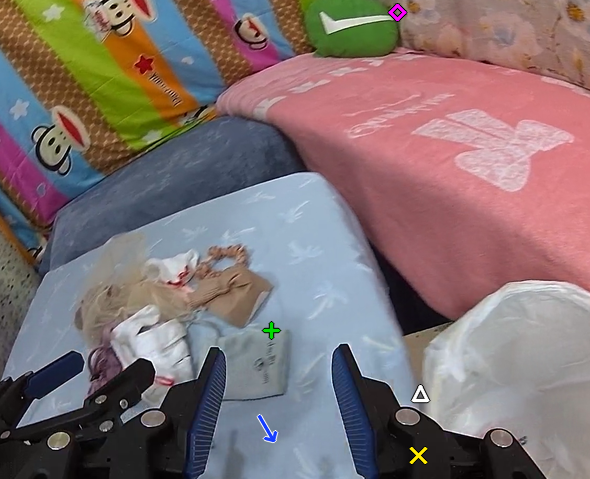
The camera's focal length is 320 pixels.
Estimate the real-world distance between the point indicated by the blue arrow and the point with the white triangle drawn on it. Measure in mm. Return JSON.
{"result_mm": 134}

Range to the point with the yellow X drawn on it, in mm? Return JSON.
{"result_mm": 59}

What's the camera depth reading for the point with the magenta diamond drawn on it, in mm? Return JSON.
{"result_mm": 941}

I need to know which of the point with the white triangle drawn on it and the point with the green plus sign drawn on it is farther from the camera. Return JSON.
{"result": "point with the green plus sign drawn on it"}

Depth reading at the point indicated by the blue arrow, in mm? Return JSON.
{"result_mm": 237}

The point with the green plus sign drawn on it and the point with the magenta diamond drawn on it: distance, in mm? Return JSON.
{"result_mm": 1199}

